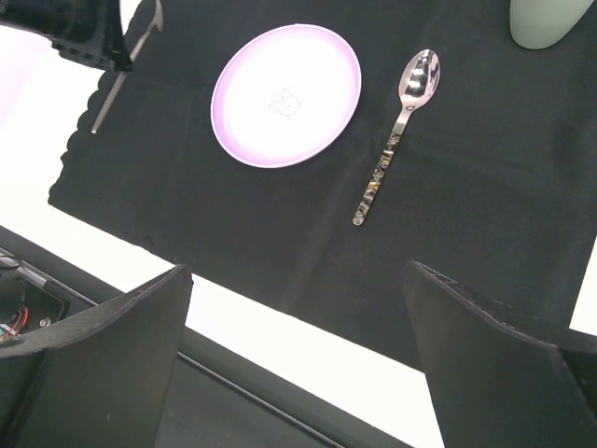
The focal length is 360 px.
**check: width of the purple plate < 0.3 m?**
yes

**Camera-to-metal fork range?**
~0.595 m

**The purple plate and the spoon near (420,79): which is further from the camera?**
the purple plate

